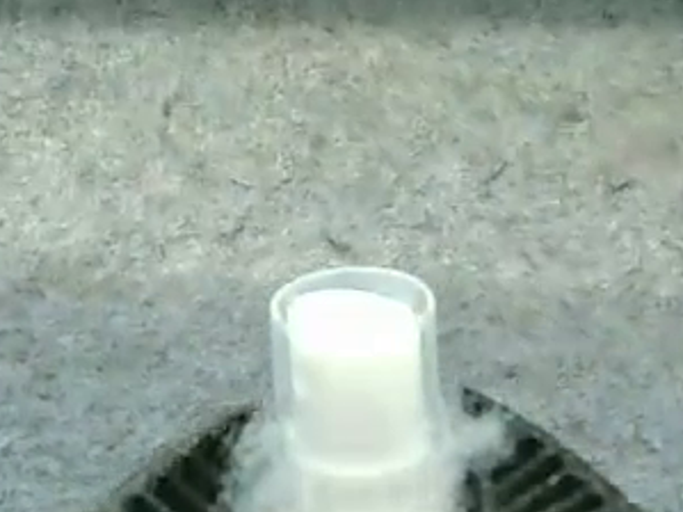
the surface at (608, 508) camera depth (m): 0.099
viewer distance to the surface at (432, 405) (m): 0.111
the surface at (412, 266) distance from viewpoint (m): 0.316
